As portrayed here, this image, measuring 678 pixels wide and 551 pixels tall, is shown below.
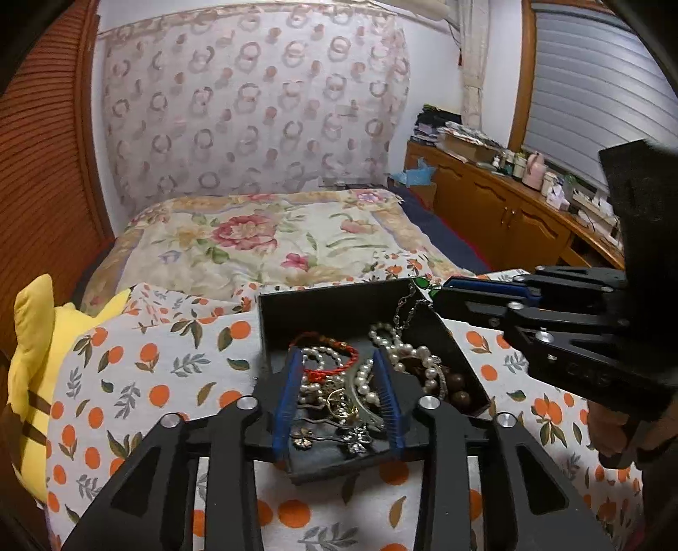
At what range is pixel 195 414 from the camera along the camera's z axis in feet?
0.529

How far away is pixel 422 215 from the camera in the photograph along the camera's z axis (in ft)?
3.818

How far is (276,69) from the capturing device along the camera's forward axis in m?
1.273

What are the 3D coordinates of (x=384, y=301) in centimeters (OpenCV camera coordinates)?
(4.0, 1.2, 22.3)

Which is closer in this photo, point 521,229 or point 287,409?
point 287,409

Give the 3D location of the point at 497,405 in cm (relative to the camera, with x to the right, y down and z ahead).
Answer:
(14.4, 10.6, 18.6)

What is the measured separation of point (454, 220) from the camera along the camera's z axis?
1.634 metres

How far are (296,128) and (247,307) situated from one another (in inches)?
62.69

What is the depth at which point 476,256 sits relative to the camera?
0.930 meters

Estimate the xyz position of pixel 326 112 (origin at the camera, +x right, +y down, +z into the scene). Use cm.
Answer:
(-8.4, -129.1, 159.6)

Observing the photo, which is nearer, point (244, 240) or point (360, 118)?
point (244, 240)

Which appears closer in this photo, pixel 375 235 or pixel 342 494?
pixel 342 494

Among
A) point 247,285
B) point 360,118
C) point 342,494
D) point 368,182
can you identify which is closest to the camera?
point 342,494

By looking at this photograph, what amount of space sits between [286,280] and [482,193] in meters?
1.341

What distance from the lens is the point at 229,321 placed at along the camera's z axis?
0.236m

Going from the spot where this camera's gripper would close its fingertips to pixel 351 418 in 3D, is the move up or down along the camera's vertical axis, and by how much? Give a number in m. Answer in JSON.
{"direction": "down", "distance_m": 0.052}

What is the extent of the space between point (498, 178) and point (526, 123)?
2.268 feet

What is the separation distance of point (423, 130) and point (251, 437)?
229.6 centimetres

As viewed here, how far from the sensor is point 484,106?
1453 millimetres

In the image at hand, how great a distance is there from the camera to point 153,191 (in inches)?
58.63

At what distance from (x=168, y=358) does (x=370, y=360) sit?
0.587 feet

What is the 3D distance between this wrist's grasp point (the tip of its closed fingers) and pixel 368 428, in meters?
0.075

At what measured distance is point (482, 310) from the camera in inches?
4.59

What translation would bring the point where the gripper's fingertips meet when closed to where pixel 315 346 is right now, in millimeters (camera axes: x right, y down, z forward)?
(-19, 15, 90)

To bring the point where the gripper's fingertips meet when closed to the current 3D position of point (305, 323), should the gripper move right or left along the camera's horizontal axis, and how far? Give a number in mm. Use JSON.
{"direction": "left", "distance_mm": 27}

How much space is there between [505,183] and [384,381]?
5.160ft

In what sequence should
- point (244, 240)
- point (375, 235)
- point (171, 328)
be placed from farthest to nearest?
point (375, 235) > point (244, 240) > point (171, 328)
